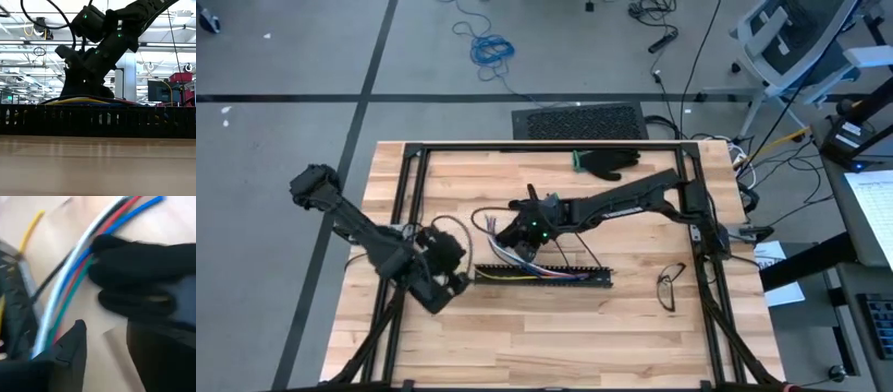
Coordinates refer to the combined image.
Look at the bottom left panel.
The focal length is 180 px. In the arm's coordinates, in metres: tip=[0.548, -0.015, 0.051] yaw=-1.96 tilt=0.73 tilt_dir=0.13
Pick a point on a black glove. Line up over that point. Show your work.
Black glove: pixel (187, 261)
Spot straight below the gripper: (123, 329)
Gap right in the image ≈ 0.052 m
Gap up in the image ≈ 0.045 m
Image right, in the arm's axes = (cos(yaw), sin(yaw)) = (cos(-1.96), sin(-1.96)) = (-0.379, -0.925)
Image up, in the arm's axes = (-sin(yaw), cos(yaw)) = (0.925, -0.379)
Move = gap right × image right + gap up × image up = 0.052 × (-0.379, -0.925) + 0.045 × (0.925, -0.379) = (0.022, -0.065) m
New position = tip + move = (0.548, -0.015) + (0.022, -0.065) = (0.570, -0.080) m
Distance to move = √(0.022² + (-0.065)²) = 0.069 m
Lined up before moving (within 0.02 m)? 0.069 ≥ 0.02, so no
